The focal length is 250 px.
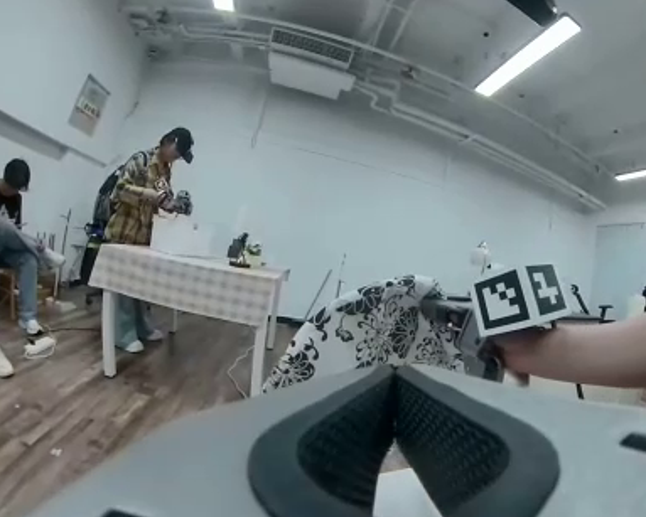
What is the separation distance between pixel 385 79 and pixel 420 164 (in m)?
1.24

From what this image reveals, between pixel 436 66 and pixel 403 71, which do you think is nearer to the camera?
pixel 403 71

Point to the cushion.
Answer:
[371, 322]

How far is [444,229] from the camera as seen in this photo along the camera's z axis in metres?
3.27

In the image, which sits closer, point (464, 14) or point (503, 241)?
point (464, 14)

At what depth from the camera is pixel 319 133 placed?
309.4 centimetres

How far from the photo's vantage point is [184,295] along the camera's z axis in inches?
52.06

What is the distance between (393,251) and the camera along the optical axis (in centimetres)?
322.4

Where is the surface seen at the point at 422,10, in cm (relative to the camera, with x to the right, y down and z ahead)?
(88.4, -267.6, 189.0)

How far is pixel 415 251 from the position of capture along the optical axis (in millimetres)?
3247

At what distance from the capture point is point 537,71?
2.02 meters

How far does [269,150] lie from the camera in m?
3.05

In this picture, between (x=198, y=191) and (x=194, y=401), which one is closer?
(x=194, y=401)

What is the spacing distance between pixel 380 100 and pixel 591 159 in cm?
345.4

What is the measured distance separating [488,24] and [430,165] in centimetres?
196.8

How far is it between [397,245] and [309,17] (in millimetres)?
3001

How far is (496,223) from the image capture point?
3.33 metres

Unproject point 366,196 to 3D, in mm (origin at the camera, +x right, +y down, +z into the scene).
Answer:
(540, -802, 3174)
